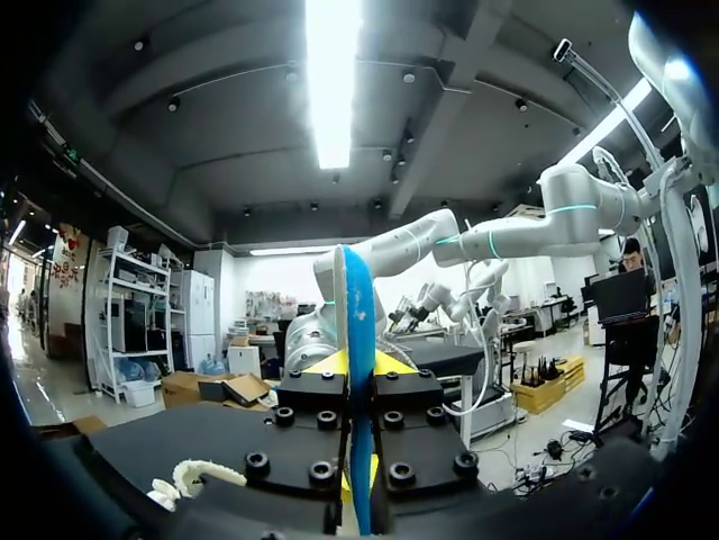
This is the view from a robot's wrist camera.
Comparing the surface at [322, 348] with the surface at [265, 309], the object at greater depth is the surface at [265, 309].
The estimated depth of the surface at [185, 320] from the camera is 9.6 feet.
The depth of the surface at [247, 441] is 1.1 feet.
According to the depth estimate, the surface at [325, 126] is 5.6 feet from the camera.
